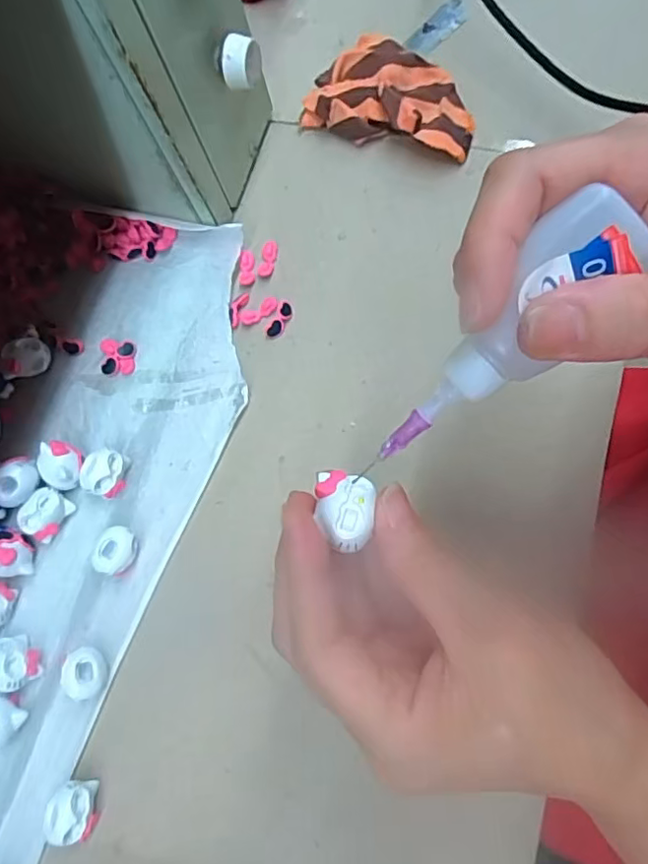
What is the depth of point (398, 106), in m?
0.38
